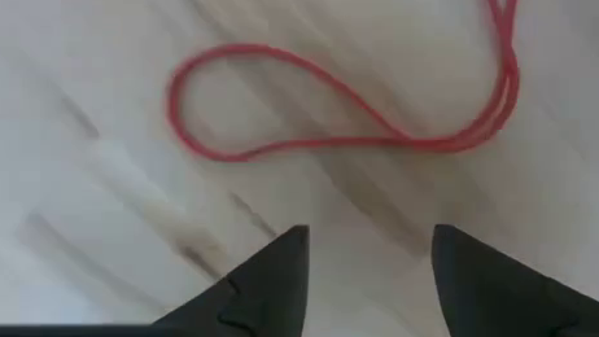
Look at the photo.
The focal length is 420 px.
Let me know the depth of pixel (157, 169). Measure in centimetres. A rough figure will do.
Around 12 cm
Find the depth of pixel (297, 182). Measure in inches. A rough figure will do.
Around 5 in
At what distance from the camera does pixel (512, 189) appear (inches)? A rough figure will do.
Around 4 in
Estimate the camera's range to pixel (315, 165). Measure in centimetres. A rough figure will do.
Around 11 cm
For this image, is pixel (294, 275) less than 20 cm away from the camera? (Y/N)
Y
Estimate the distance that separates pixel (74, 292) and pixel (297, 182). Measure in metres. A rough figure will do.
Around 0.08 m
